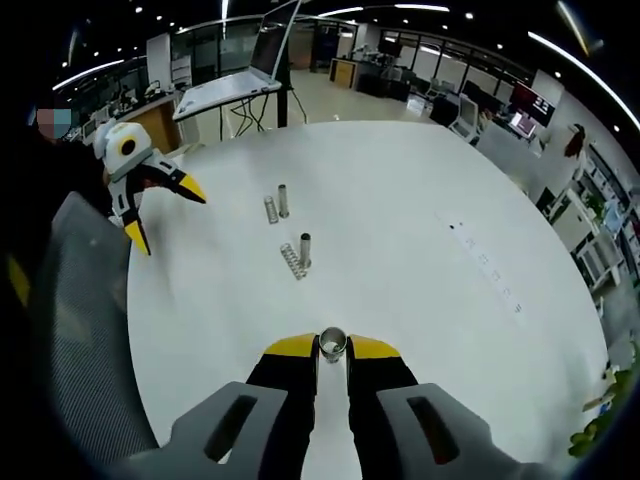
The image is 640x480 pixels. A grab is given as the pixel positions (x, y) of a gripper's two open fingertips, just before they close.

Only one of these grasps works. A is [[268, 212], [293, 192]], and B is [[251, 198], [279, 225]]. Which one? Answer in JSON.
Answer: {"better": "A", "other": "misses"}

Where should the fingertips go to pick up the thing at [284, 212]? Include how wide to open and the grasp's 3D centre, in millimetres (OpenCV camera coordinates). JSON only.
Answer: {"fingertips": [[259, 187], [290, 209]], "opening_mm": 77, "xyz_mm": [-85, -72, 318]}

